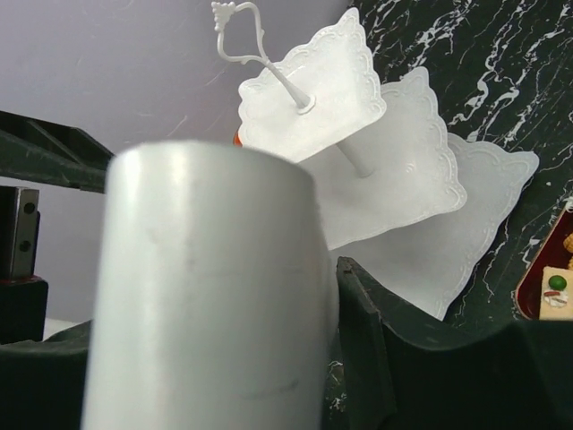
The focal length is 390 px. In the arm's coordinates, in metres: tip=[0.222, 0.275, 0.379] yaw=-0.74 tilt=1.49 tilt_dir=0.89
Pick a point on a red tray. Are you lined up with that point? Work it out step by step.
Red tray: at (553, 255)
Where the gripper would land if it went straight down: (496, 394)
Gap right in the image ~ 0.095 m
Gap up in the image ~ 0.122 m
Image right, in the arm's axes = (cos(yaw), sin(yaw)) = (cos(-0.74), sin(-0.74)) = (0.738, -0.674)
Image up, in the arm's axes = (-sin(yaw), cos(yaw)) = (0.674, 0.738)
Move = gap right * image right + gap up * image up = 0.095 * (0.738, -0.674) + 0.122 * (0.674, 0.738) = (0.152, 0.026) m
Goal = tip + move = (0.222, 0.275) + (0.152, 0.026) = (0.374, 0.301) m
Length of the move = sqrt(0.152**2 + 0.026**2) = 0.154 m
Lined up (within 0.02 m)? 0.154 >= 0.02, so no
